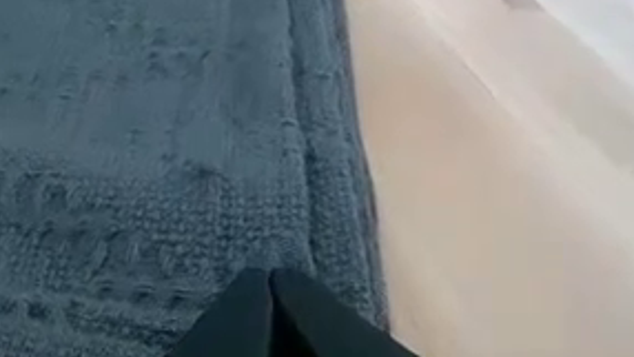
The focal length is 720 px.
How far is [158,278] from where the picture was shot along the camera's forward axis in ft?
0.439

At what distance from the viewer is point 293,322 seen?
0.086 meters

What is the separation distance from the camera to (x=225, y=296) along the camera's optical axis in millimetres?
92

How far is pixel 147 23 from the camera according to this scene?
19.6 centimetres

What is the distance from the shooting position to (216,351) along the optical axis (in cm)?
7.5

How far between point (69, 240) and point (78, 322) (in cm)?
2.0

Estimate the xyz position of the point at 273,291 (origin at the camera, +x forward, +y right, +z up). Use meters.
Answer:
(0.095, -0.006, -0.015)

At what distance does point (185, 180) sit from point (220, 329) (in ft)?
0.249

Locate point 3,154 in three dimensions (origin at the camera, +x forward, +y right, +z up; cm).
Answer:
(14.6, -6.7, 0.5)

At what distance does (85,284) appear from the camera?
0.130 meters

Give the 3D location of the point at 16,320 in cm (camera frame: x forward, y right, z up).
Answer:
(12.1, -5.3, -2.5)

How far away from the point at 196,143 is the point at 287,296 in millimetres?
77

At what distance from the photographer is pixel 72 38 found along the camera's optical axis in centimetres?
18.6

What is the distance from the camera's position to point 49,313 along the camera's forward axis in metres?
0.123

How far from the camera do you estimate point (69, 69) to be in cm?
17.7
